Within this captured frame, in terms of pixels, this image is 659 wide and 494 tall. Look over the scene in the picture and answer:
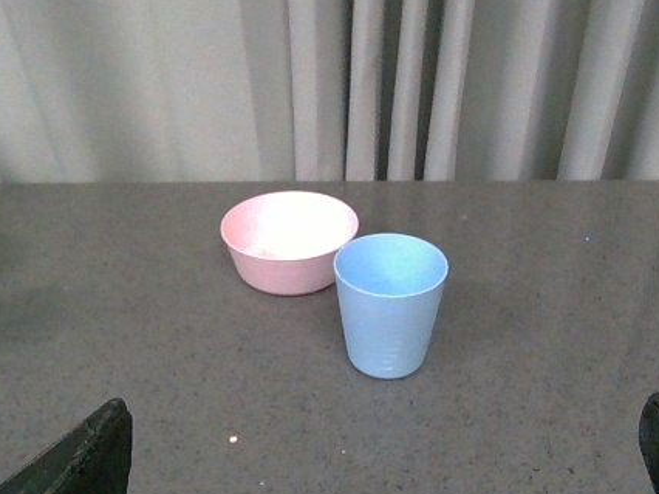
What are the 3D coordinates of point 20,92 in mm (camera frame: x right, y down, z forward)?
(-331, -166, 667)

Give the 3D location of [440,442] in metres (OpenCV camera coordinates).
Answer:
(0.070, 0.123, 0.382)

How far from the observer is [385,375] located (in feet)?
1.41

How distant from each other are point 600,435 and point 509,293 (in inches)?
6.15

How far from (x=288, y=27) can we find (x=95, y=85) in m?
0.22

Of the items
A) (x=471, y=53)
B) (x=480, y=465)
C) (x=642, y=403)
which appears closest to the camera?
(x=480, y=465)

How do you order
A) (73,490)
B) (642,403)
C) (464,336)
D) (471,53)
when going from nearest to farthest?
(73,490) → (642,403) → (464,336) → (471,53)

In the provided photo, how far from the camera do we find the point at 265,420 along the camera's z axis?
1.308 feet

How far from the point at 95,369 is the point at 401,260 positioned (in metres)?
0.24

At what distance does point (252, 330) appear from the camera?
1.570 ft

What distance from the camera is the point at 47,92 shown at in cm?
66.2

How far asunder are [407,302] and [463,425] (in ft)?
0.29

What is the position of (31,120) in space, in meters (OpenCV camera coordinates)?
(-0.328, -0.140, 0.685)

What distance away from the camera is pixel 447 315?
19.38 inches

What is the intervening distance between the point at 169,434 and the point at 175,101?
0.40 metres

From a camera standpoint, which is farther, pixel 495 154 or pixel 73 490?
pixel 495 154

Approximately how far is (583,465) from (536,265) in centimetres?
22.4

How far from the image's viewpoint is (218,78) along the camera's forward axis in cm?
65.2

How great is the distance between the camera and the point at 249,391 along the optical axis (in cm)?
42.2

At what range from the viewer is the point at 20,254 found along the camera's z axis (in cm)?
57.7

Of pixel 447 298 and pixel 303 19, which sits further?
pixel 303 19

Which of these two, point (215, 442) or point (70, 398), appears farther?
point (70, 398)

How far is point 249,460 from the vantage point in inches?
14.64
